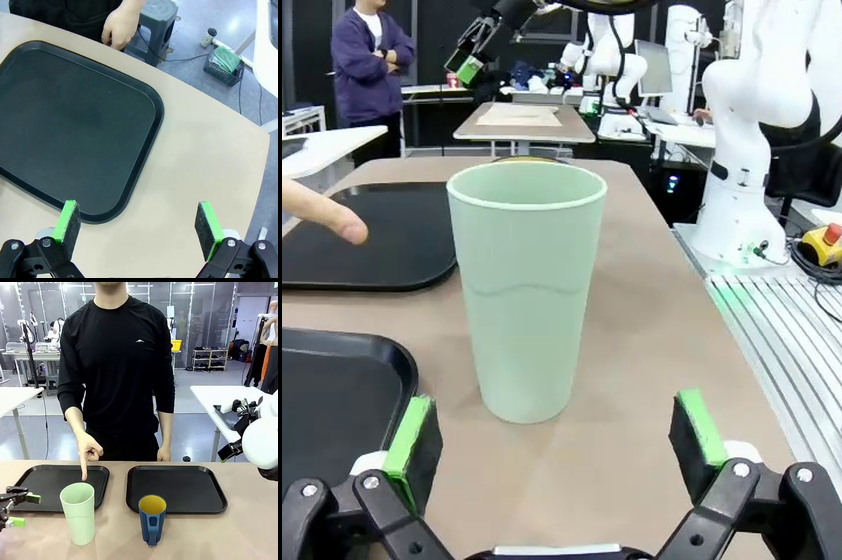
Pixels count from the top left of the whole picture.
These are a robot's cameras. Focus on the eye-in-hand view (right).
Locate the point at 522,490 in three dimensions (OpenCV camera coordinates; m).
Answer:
(-0.024, 0.127, 0.232)

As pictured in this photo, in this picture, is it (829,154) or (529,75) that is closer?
(829,154)

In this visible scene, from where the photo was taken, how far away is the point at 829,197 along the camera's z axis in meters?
2.136

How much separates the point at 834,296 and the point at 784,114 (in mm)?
383

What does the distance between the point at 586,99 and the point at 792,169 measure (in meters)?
1.323

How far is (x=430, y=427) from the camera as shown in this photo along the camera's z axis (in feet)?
0.403

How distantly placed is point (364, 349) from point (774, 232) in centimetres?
77.7

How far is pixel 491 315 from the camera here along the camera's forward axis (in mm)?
228

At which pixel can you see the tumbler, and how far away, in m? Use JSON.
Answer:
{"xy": [525, 290], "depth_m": 0.215}

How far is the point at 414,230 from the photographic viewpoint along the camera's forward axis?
0.543m

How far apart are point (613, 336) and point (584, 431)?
0.370ft

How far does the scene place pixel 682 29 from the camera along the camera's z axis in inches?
108.25

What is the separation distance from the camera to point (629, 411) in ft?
0.966

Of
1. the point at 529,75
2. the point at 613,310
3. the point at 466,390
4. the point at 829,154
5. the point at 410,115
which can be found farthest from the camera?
the point at 410,115

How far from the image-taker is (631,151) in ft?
5.907

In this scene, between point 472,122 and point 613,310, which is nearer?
point 613,310

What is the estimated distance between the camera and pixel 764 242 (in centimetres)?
78.3

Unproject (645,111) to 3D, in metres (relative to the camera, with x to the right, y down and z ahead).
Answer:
(0.518, -1.044, 2.442)
